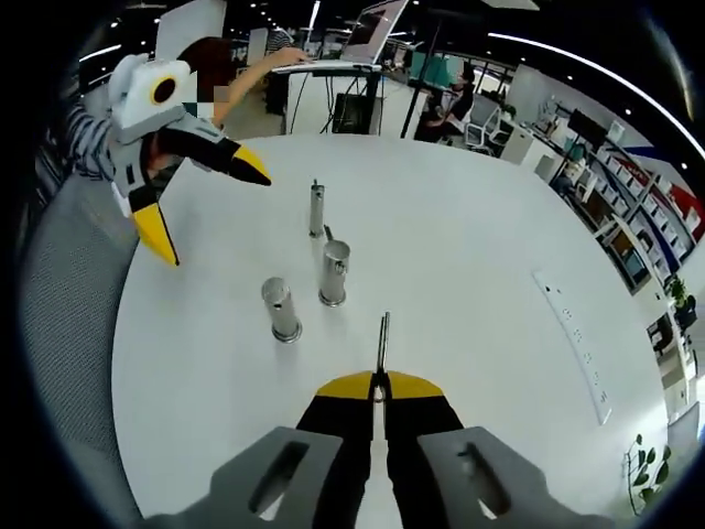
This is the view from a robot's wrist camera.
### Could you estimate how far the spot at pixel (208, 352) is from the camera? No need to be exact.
16 cm from the camera.

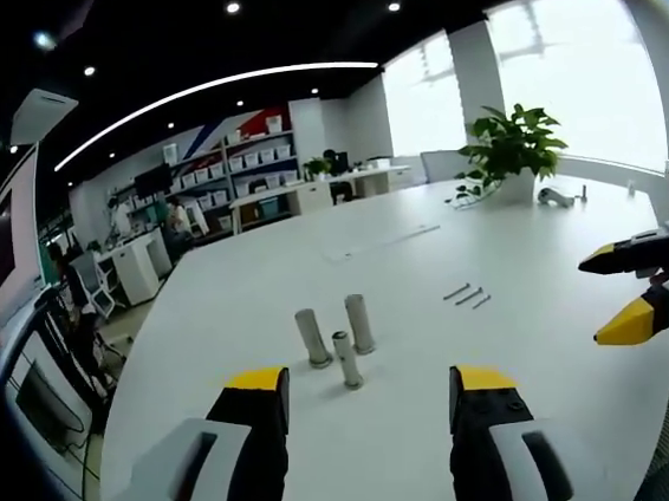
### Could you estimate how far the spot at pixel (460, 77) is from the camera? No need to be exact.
225 cm from the camera.

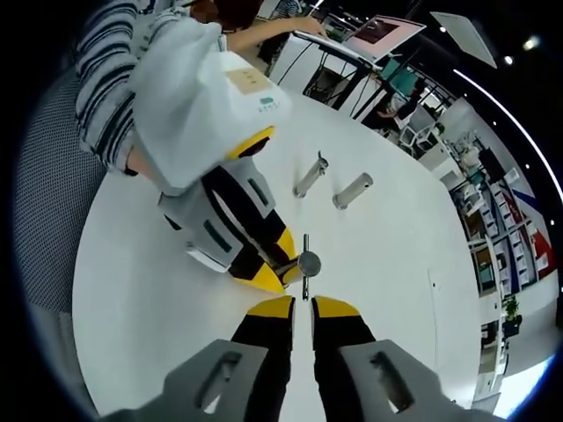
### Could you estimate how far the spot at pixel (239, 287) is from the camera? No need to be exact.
16 cm from the camera.

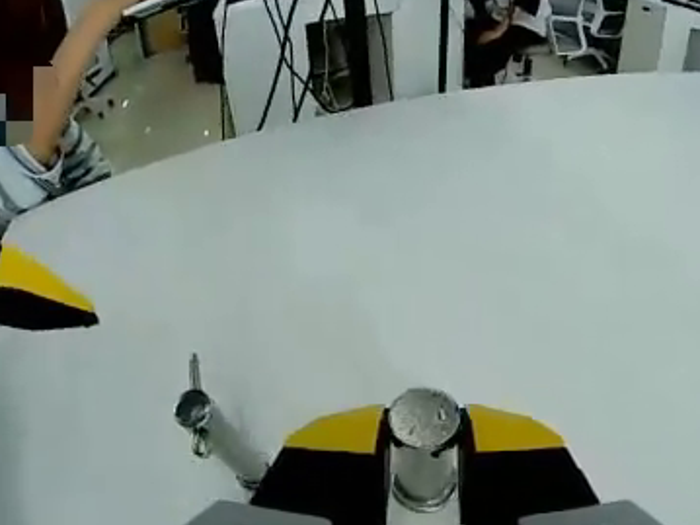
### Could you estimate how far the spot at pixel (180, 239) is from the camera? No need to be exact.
29 cm from the camera.

